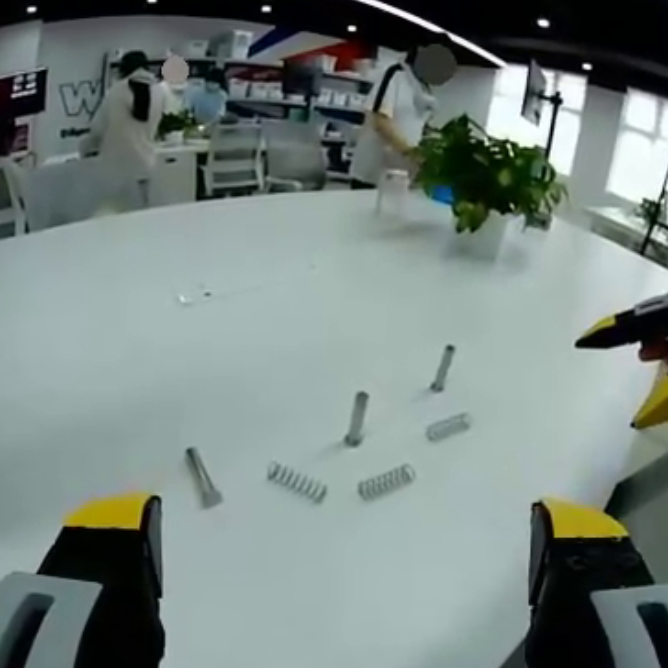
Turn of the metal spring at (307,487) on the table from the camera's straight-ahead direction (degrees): 67
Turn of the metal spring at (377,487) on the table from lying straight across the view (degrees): 26
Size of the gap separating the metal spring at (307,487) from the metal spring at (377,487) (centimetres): 2.8
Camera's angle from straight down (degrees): 58
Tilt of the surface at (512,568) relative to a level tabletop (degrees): 0
